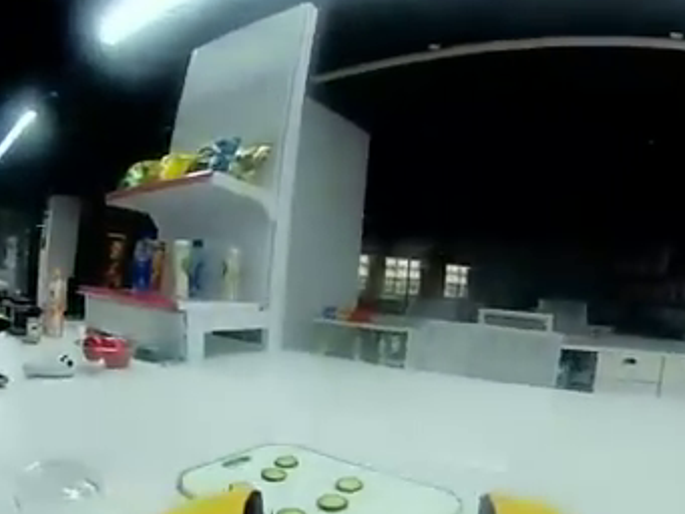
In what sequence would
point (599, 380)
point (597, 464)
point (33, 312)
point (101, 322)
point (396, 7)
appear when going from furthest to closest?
point (396, 7) → point (599, 380) → point (101, 322) → point (33, 312) → point (597, 464)

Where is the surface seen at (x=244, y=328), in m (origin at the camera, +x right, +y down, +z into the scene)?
(-0.304, 0.215, 1.268)

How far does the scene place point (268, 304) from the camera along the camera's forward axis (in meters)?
1.362

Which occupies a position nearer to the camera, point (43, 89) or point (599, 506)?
point (599, 506)

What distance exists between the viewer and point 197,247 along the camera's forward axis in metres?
1.493

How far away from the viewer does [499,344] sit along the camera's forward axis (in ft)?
3.713

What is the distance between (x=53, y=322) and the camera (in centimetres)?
119.1

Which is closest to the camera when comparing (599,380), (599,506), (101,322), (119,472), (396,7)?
(599,506)

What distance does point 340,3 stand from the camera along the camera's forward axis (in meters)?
2.604

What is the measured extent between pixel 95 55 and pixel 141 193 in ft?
8.658

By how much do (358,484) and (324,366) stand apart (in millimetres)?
795

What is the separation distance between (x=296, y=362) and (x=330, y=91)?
3.169 m

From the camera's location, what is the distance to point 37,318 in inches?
42.04

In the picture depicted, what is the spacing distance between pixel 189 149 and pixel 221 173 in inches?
24.91

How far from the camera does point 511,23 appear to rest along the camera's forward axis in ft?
8.044

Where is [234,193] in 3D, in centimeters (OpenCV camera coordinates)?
(-32.8, -19.4, 124.8)

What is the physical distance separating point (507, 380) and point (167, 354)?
0.956 m

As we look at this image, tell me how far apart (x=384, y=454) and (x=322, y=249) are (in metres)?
3.129

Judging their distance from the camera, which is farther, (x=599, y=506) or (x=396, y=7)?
(x=396, y=7)

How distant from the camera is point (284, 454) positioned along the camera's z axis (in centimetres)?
51.6

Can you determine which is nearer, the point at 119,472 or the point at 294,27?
the point at 119,472

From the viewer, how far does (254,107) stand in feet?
4.958

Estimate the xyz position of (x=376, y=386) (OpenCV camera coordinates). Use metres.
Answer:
(0.080, 0.310, 0.981)
